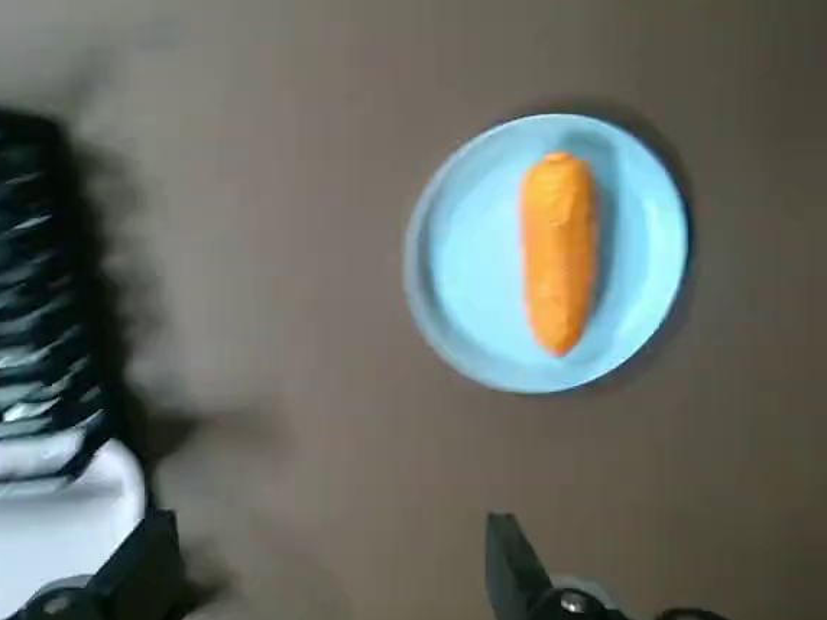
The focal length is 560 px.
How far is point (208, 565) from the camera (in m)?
0.45
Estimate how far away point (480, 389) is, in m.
0.41
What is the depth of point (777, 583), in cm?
45.7
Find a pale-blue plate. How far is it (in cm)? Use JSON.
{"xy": [480, 308], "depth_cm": 39.4}
